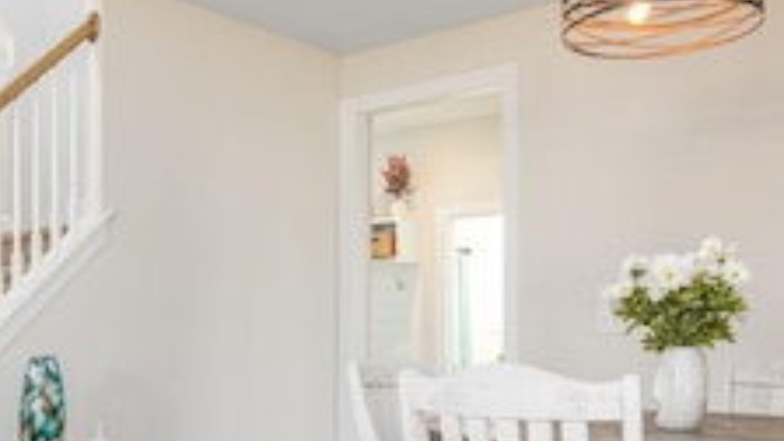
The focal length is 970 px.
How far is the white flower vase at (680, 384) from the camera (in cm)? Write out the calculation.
Edge pixels: (681, 346), (680, 431)
Actual size ≈ 20.9 cm
Size in the image = √((681 - 680)² + (431 - 346)²) = 85 px
Depth = focal length · actual size / size in the image = 970 · 20.9 / 85 = 238.5 cm
